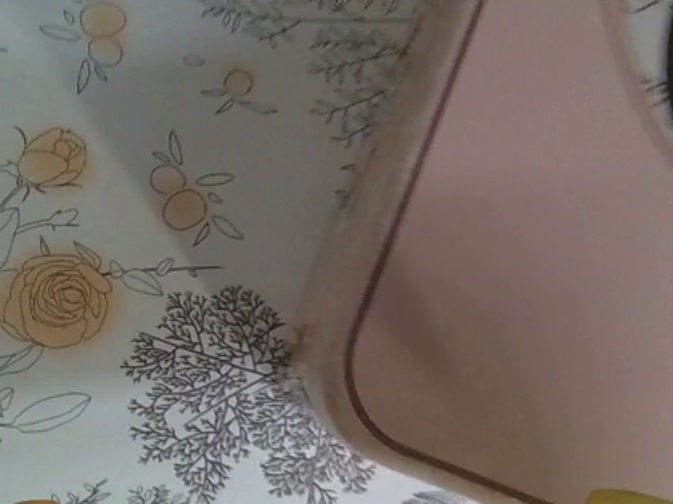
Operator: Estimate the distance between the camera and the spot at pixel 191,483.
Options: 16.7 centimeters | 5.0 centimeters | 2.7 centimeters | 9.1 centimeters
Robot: 16.7 centimeters
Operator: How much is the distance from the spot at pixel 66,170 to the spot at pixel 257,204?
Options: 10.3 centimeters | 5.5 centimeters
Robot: 5.5 centimeters
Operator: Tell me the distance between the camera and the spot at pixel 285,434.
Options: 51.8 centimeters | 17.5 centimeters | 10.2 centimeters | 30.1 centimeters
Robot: 17.5 centimeters
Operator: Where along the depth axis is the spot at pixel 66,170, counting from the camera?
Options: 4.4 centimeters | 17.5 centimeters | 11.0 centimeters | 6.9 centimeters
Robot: 17.5 centimeters
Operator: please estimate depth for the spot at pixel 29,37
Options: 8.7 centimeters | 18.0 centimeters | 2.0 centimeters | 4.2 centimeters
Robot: 18.0 centimeters
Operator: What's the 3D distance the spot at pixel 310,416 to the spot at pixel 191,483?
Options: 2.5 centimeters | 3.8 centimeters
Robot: 3.8 centimeters
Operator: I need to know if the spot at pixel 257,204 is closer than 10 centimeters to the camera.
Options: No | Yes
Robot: No
